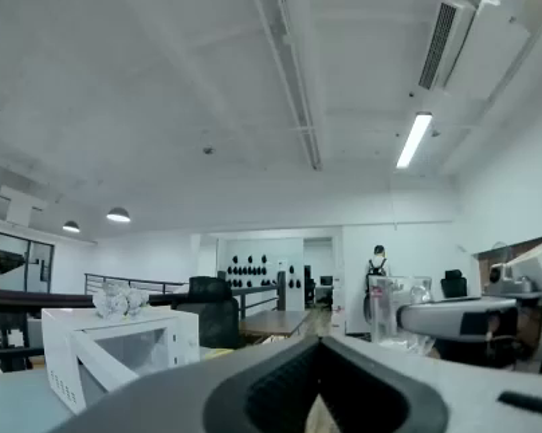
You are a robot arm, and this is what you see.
Tell me the distance between the camera and point [370, 98].
That's 2.3 metres.

Tell me the distance between the camera and point [240, 213].
That's 4.4 metres.

Tell me the distance between the camera and point [169, 188].
That's 5.1 metres.

Tell me the distance between the camera and point [365, 232].
That's 3.6 metres.

Tell me the distance between the camera and point [486, 124].
That's 1.8 metres.

